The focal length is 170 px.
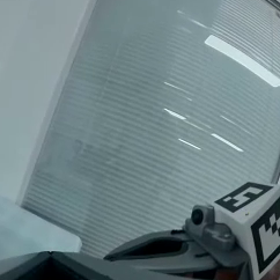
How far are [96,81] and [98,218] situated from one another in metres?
0.57

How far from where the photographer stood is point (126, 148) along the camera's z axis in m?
0.72

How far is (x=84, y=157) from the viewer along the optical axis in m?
0.68

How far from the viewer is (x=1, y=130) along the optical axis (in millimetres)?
589

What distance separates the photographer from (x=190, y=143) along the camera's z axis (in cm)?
78.9

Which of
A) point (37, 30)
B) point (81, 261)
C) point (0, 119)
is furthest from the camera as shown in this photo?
point (37, 30)

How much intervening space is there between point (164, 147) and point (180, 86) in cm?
27.0

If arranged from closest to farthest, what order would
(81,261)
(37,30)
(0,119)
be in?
(81,261) → (0,119) → (37,30)

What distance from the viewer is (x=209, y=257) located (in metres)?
0.15

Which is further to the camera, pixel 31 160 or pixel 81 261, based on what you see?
pixel 31 160

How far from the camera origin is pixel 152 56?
0.79m

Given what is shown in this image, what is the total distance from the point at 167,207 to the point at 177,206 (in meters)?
0.05

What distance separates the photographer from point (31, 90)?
0.65m

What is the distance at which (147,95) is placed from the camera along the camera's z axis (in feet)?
2.52

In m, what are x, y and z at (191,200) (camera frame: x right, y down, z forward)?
(0.229, 0.246, 0.769)

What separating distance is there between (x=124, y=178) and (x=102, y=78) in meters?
0.43

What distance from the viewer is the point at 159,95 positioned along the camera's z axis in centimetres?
77.8

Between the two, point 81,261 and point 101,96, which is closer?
point 81,261

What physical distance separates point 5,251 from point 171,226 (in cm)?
65.6

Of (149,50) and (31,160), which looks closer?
(31,160)

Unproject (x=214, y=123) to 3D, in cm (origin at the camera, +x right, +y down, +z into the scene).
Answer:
(32.5, -7.5, 82.4)

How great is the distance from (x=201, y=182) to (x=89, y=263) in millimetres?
772

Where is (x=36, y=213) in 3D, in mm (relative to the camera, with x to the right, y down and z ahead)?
(-421, 316, 608)
